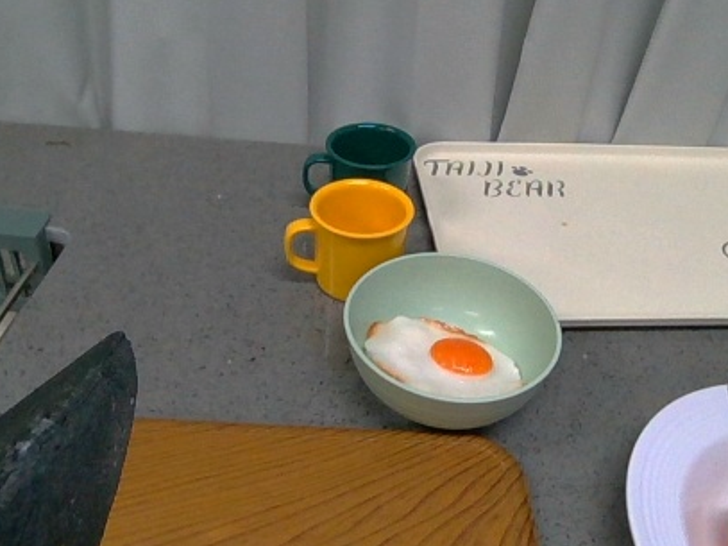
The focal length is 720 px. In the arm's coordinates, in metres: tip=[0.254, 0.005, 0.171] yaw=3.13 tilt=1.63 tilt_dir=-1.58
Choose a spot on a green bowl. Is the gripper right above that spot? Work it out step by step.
Green bowl: at (507, 400)
Going straight down, the gripper lands: below the picture
Offset right in the picture ≈ 0.077 m
Offset up in the picture ≈ 0.234 m
Picture right, in the arm's axes = (cos(yaw), sin(yaw)) = (cos(3.13), sin(3.13)) = (-1.000, 0.012)
Picture up, in the arm's axes = (-sin(yaw), cos(yaw)) = (-0.012, -1.000)
Move = offset right × picture right + offset up × picture up = 0.077 × (-1.000, 0.012) + 0.234 × (-0.012, -1.000) = (-0.080, -0.233) m
New position = tip + move = (0.254, 0.005) + (-0.080, -0.233) = (0.174, -0.228) m
Distance to move = √((-0.080)² + (-0.233)²) = 0.246 m
Lined up (within 0.02 m)? 0.246 ≥ 0.02, so no
